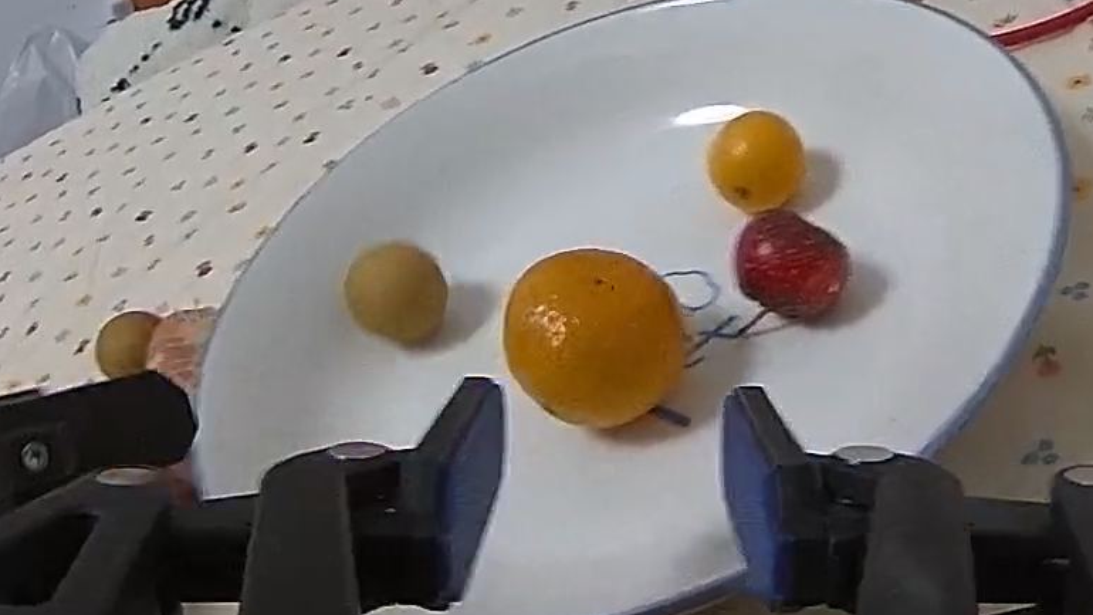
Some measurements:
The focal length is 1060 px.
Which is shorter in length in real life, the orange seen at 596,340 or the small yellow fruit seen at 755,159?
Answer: small yellow fruit
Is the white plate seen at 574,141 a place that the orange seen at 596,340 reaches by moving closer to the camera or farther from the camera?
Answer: farther
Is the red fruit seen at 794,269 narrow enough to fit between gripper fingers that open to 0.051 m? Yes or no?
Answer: yes
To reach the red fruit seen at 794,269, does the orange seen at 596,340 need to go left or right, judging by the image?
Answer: right
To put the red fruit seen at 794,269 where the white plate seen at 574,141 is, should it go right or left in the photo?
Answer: left
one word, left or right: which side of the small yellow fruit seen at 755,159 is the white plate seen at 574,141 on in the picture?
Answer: left
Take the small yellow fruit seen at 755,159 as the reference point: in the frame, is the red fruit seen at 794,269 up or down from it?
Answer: down
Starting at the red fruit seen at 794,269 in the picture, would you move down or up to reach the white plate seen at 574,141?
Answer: up
